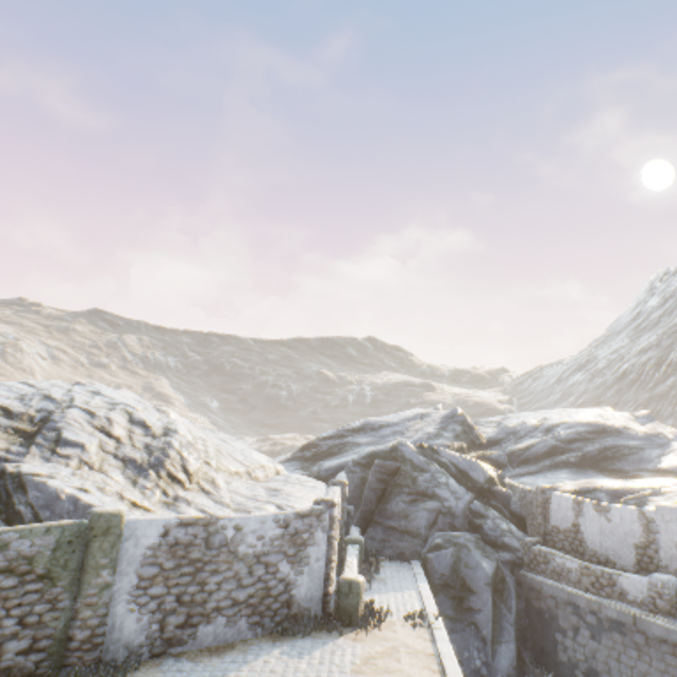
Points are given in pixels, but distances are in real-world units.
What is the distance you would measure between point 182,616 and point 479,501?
15025 mm

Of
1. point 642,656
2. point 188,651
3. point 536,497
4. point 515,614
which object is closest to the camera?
point 188,651

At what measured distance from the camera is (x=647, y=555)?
1891cm

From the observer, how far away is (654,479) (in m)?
28.7

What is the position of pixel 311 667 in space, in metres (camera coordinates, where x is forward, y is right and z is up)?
(14.13, -0.42, -7.43)

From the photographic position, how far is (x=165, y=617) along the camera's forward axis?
49.1ft

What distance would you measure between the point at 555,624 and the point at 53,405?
2077 centimetres

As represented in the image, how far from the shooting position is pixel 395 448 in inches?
1111

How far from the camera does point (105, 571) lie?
46.7 feet

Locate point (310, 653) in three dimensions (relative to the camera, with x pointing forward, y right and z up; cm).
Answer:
(1495, -49, -754)

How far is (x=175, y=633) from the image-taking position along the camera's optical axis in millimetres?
15057

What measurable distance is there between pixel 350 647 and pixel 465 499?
37.1ft

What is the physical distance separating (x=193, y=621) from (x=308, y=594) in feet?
10.2

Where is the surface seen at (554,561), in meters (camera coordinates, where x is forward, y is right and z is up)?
(21.81, 8.43, -8.54)

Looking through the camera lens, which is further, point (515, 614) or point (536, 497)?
point (536, 497)

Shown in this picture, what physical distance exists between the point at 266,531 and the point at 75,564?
4.45 m

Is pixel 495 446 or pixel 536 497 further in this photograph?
pixel 495 446

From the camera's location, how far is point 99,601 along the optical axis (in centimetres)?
1415

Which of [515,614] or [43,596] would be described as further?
[515,614]

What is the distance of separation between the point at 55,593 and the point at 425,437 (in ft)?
69.4

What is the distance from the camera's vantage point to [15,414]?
22.9m

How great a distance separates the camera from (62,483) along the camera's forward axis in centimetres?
1707

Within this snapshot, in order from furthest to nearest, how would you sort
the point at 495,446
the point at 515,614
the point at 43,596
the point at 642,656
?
the point at 495,446
the point at 515,614
the point at 642,656
the point at 43,596
